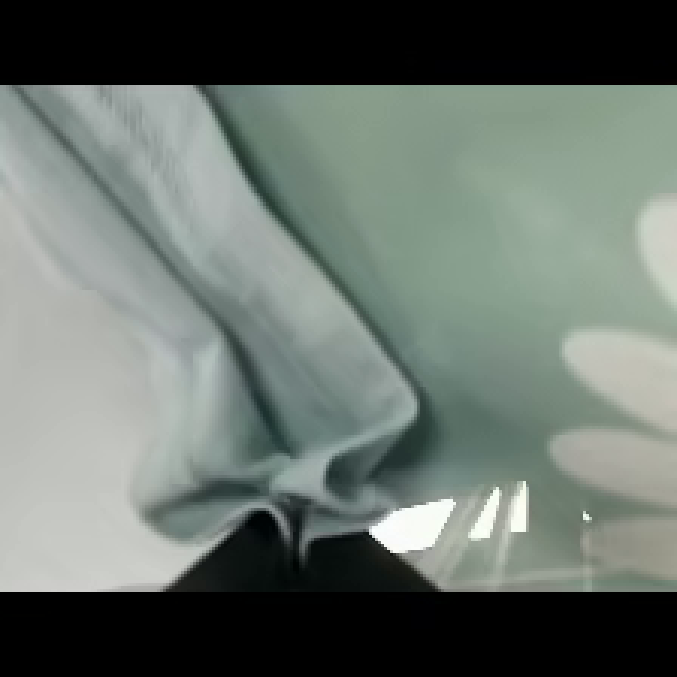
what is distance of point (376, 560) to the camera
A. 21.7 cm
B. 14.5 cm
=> B
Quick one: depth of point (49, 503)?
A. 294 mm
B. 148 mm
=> A
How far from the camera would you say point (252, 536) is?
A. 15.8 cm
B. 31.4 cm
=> A
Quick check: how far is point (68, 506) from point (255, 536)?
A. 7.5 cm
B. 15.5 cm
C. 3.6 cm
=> B
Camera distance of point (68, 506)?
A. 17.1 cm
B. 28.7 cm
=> B
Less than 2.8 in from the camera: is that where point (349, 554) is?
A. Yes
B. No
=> B
